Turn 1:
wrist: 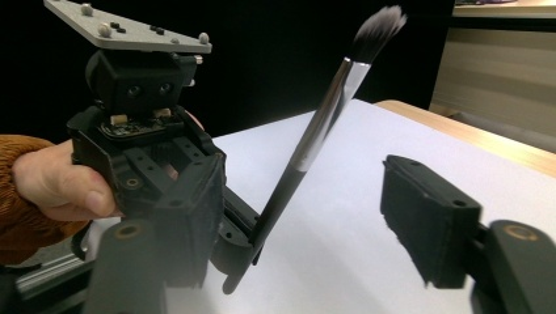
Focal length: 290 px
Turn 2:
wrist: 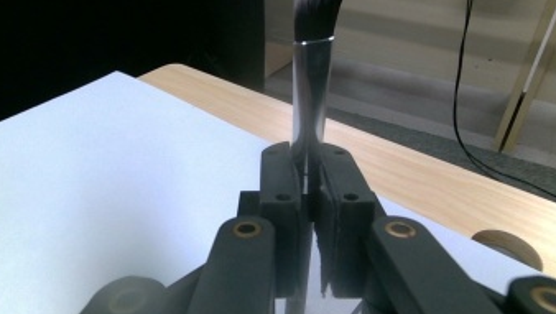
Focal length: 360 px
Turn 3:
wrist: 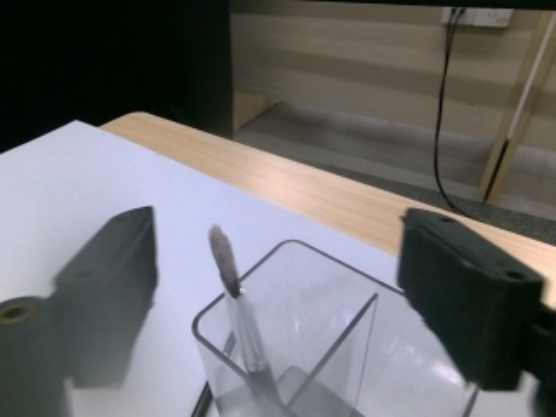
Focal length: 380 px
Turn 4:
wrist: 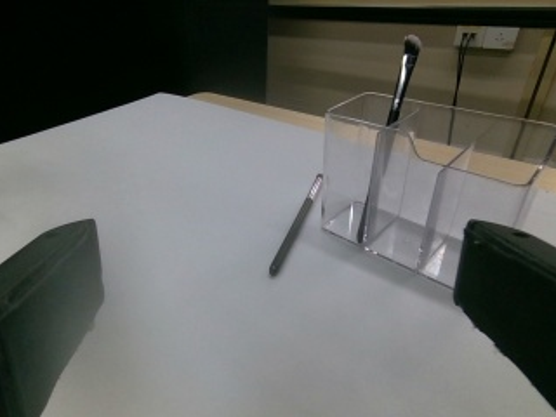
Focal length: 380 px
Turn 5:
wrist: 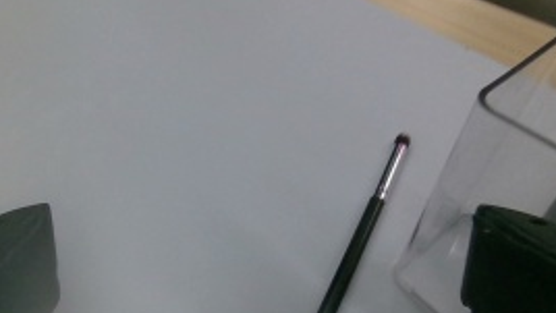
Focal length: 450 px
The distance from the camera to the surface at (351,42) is 32.6cm.
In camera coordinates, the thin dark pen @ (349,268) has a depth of 20.4cm.
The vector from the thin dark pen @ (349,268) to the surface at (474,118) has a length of 9.4cm.
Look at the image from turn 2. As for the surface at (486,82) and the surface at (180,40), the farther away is the surface at (486,82).
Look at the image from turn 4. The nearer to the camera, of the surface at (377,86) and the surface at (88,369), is the surface at (88,369).
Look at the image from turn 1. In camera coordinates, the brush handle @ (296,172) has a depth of 9.9cm.
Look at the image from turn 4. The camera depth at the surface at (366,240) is 29.4cm.
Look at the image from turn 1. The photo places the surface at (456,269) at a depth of 7.0cm.
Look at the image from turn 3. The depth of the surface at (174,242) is 31.4cm.
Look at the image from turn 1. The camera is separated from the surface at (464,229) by 6.6cm.
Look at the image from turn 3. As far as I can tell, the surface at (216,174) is 43.3cm from the camera.
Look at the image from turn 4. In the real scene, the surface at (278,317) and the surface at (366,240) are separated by 9.5cm, point to point.
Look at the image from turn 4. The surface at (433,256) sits 26.0cm from the camera.
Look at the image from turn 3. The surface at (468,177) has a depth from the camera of 148.8cm.
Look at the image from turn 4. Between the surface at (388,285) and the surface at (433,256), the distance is 3.5cm.
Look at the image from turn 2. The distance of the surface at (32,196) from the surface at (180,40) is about 82.3cm.
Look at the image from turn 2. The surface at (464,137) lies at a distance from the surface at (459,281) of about 161.2cm.
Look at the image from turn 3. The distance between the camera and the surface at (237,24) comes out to 152.9cm.
